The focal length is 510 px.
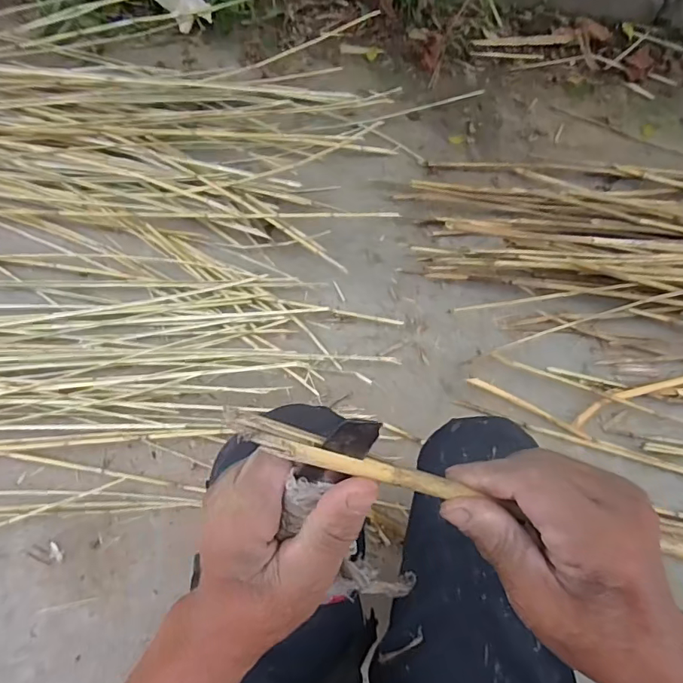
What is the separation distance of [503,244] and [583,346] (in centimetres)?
25.1

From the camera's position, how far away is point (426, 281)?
3.344ft

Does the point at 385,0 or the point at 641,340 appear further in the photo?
the point at 385,0

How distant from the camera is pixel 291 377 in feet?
3.079

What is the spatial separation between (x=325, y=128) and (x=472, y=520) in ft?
3.625

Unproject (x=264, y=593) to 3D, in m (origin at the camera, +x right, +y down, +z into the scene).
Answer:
(-0.035, 0.117, 0.235)

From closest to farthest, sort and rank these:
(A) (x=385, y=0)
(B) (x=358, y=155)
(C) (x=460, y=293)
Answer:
(C) (x=460, y=293)
(B) (x=358, y=155)
(A) (x=385, y=0)

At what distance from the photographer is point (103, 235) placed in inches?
42.57

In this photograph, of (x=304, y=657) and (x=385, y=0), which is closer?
(x=304, y=657)

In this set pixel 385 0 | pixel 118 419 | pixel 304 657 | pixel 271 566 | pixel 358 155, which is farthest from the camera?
pixel 385 0

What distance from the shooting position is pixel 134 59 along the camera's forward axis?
4.343 feet

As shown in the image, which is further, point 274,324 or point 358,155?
point 358,155

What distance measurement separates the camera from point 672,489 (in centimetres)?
85.3

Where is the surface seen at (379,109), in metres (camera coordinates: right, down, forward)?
(0.092, -0.553, 1.222)

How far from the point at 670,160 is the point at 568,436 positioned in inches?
29.48

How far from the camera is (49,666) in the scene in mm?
788

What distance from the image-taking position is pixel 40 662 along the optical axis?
79.0 cm

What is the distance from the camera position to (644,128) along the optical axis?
114.8 cm

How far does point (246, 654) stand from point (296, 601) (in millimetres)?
38

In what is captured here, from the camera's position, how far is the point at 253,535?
0.750 ft

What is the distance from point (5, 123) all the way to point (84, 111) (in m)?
0.170

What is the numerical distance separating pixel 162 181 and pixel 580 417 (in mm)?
940

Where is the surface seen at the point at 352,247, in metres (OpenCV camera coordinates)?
(0.024, -0.195, 1.062)
